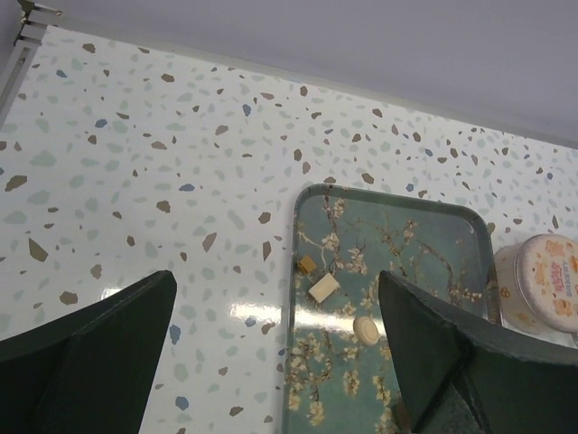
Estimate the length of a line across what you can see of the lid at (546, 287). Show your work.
Physical size: about 12.1 cm
Opposite edges: (546, 235), (546, 324)
Size in pixels = 324 - 235 = 89 px
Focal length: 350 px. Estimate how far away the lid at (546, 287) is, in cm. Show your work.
Depth = focal length * physical size / size in pixels = 350 * 12.1 / 89 = 47.6 cm
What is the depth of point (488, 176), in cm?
59.4
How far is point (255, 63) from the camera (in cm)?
56.4
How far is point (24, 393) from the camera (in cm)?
6.4
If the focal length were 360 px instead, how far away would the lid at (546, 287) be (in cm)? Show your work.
Depth = focal length * physical size / size in pixels = 360 * 12.1 / 89 = 48.9 cm
